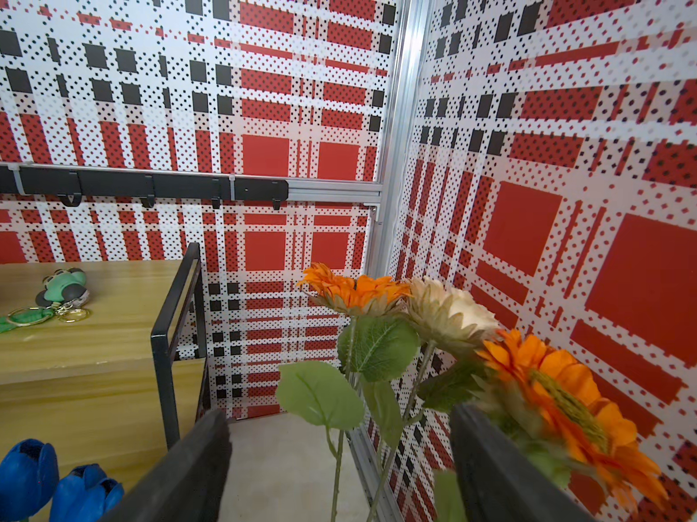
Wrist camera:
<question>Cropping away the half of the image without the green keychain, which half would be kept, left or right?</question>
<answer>left</answer>
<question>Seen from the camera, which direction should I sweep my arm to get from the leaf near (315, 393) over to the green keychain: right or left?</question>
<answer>left</answer>
